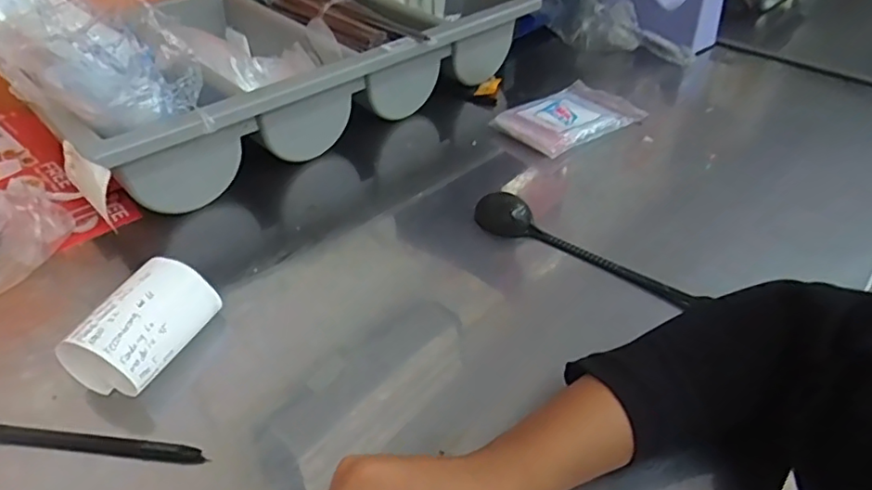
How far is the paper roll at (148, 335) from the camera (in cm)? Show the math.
Endpoints: (196, 270), (82, 384)
Actual span ≈ 10.4 cm
Apparent span = √((196 - 82)² + (384 - 270)²) = 161 px
Focal length ≈ 580 px
Distance = focal length × actual span / apparent span = 580 × 10.4 / 161 = 37.5 cm
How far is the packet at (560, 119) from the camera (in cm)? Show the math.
Endpoints: (491, 124), (647, 113)
Actual span ≈ 16.4 cm
Apparent span = √((647 - 491)² + (124 - 113)²) = 156 px
Distance = focal length × actual span / apparent span = 580 × 16.4 / 156 = 61.0 cm
